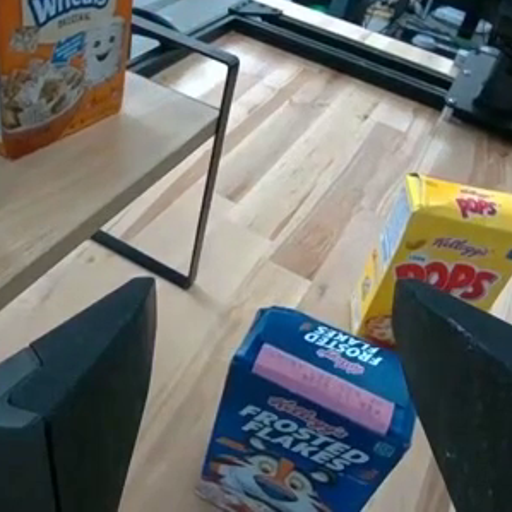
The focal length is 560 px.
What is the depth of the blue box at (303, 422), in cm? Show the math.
True size ≈ 7.6 cm
Opposite edges: (219, 399), (407, 452)
Apparent size = √((407 − 219)² + (452 − 399)²) = 195 px
Distance from the camera = focal length × true size / apparent size = 560 × 7.6 / 195 = 21.8 cm
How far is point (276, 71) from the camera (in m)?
0.704
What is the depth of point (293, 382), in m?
0.212
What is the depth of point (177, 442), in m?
0.313
